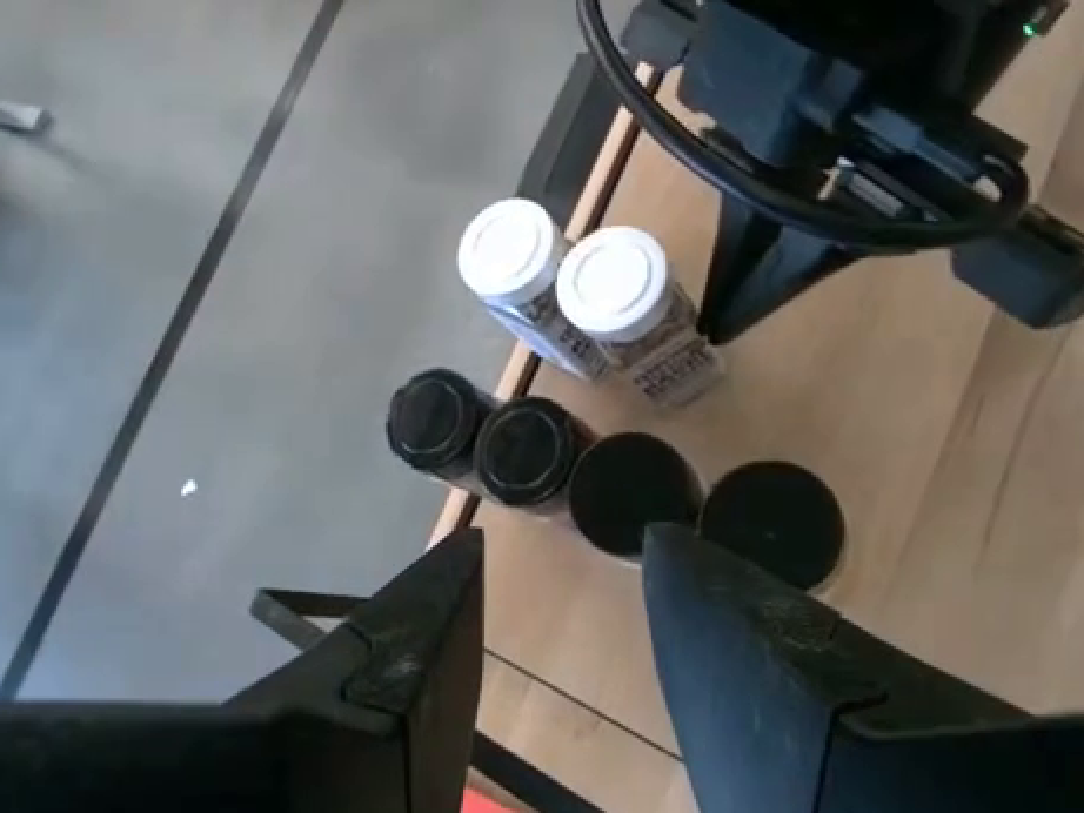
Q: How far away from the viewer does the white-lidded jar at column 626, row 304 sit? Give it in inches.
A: It's roughly 11.3in from the lens.
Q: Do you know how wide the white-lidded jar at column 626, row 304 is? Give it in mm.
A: roughly 39mm
